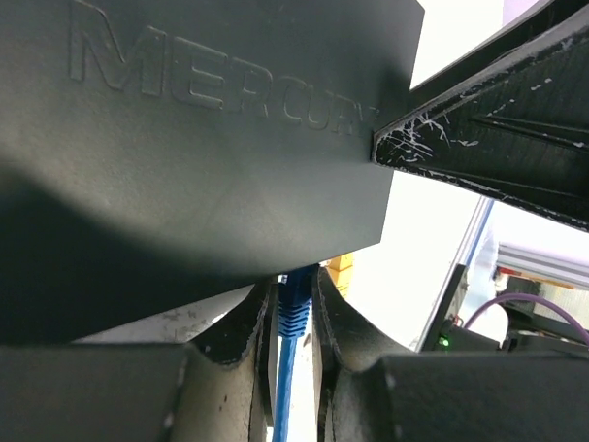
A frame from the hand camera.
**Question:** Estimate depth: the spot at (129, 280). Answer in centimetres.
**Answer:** about 7.4 centimetres

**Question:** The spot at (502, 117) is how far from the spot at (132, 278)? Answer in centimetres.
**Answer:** about 11.9 centimetres

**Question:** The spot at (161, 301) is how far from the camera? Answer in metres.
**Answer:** about 0.082 metres

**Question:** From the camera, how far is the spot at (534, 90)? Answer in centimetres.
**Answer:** about 11.6 centimetres

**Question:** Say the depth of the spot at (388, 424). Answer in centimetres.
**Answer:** about 3.5 centimetres

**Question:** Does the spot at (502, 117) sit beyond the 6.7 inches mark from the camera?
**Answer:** no

